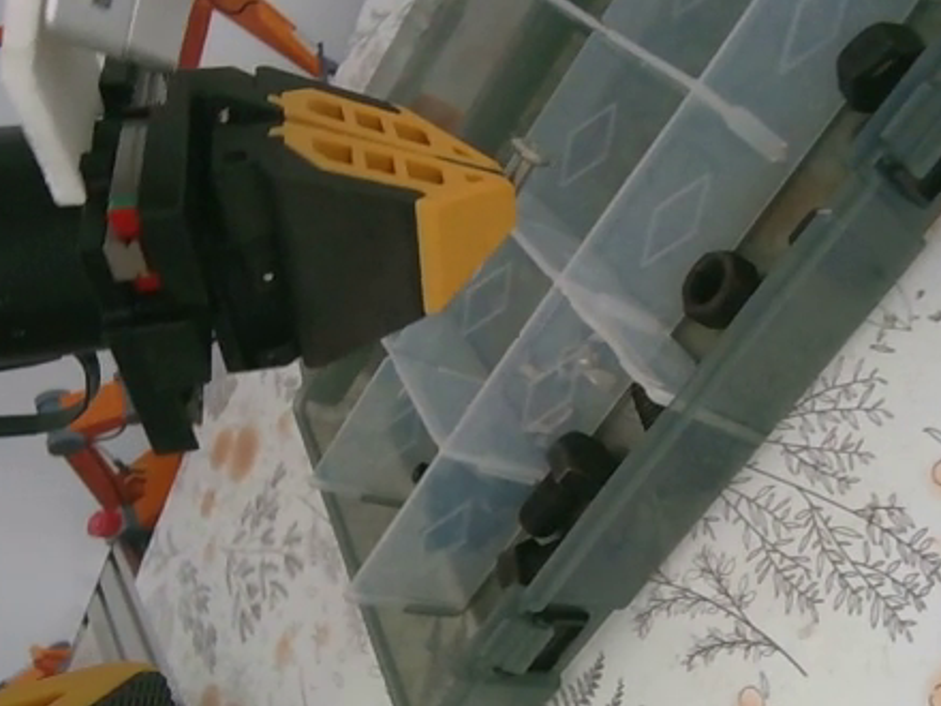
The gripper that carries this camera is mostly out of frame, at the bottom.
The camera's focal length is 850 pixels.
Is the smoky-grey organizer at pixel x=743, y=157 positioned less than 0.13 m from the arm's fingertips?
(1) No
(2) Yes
(1)
